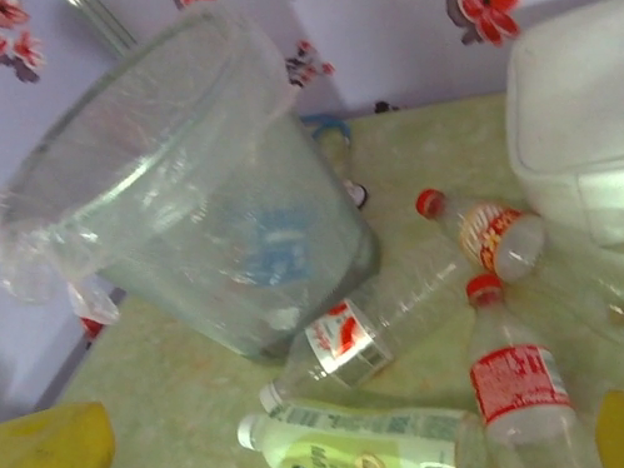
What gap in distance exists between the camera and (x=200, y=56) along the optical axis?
1.605 ft

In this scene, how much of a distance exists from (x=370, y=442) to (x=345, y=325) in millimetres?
105

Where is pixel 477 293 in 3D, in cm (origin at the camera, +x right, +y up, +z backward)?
(13.8, -5.0, -39.9)

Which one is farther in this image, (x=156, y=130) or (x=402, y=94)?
(x=402, y=94)

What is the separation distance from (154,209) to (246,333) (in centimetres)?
17.7

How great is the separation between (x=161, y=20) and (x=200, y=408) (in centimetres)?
61.0

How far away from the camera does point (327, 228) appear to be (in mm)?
451

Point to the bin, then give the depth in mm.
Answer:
[178,204], 341 mm

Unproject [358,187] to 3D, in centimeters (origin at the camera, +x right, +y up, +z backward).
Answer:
(6.1, 6.2, -63.6)

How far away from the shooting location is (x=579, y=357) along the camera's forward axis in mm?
363

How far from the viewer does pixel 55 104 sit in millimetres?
803

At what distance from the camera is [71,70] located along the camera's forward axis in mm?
820

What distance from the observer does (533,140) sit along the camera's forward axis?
1.309ft

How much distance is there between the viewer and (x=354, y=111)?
0.79 metres

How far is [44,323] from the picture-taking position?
794 mm

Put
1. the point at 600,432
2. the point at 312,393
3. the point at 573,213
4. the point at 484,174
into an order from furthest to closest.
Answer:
the point at 484,174, the point at 312,393, the point at 573,213, the point at 600,432

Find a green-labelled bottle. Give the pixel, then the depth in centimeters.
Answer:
[365, 461], 34.9 centimeters

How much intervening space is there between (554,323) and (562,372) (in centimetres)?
4.2

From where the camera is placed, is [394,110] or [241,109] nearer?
[241,109]
